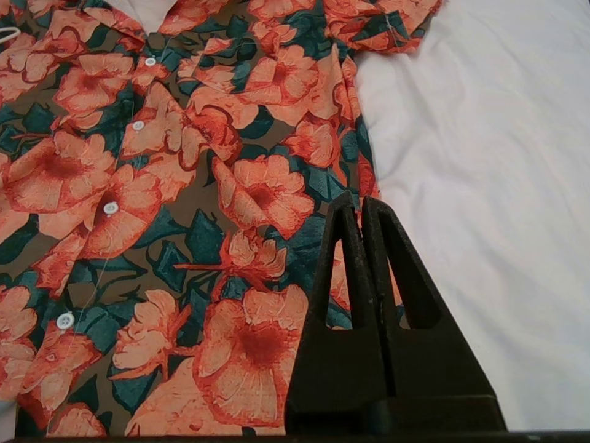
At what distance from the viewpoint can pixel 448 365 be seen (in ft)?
0.227

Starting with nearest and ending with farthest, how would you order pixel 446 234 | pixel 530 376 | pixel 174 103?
1. pixel 530 376
2. pixel 446 234
3. pixel 174 103

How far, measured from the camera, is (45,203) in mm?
384

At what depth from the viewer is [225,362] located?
0.930ft

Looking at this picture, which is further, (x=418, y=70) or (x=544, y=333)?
(x=418, y=70)

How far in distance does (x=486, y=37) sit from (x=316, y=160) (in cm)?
26.2

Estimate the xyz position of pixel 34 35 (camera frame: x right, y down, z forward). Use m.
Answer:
(-0.338, -0.242, 0.545)

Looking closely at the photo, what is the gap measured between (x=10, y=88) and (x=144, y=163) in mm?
229

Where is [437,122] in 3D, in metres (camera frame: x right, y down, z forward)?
(0.140, -0.097, 0.377)

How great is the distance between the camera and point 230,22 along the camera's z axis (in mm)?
515

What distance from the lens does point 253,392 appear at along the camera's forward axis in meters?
0.269

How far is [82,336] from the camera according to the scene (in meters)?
0.306

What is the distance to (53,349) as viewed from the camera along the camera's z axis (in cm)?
30.2

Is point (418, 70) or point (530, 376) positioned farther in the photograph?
point (418, 70)

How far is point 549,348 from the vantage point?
0.257 meters

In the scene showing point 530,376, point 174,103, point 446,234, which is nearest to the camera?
point 530,376

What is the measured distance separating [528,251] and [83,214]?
38.2cm

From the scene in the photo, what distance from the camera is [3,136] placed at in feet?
1.447

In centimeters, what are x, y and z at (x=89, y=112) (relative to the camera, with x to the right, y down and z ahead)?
(-22.3, -11.8, 45.1)

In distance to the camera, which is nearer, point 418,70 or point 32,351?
point 32,351

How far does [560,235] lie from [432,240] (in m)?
0.104

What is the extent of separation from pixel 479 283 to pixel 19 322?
35.1cm

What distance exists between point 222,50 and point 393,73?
0.213 meters
